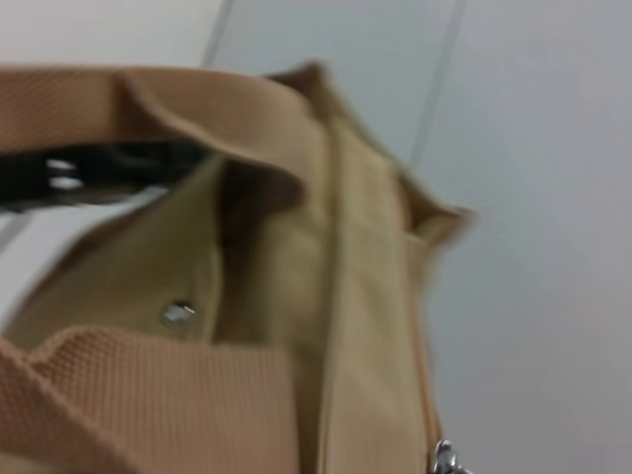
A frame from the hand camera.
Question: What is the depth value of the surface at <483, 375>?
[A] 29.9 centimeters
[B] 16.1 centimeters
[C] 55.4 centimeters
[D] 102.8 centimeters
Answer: [C]

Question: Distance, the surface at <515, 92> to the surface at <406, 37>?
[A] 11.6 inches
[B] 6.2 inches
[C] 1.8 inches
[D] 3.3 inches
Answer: [B]

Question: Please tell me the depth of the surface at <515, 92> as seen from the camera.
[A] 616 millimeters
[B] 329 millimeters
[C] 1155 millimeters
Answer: [A]

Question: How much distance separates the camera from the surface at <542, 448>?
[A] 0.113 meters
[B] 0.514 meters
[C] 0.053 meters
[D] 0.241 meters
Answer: [B]

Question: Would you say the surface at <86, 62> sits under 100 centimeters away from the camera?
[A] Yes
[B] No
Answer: [A]

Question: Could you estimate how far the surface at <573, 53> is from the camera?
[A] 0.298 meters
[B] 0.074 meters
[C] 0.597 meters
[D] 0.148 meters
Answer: [C]

